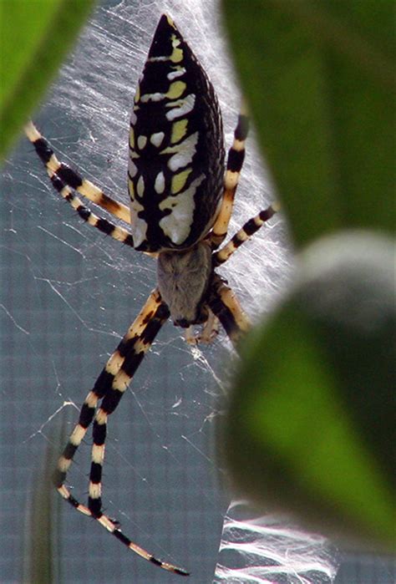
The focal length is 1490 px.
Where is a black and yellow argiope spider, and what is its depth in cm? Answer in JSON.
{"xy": [163, 232], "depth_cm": 11.6}
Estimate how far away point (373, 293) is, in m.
0.047
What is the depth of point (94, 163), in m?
0.168
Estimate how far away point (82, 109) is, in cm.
16.9
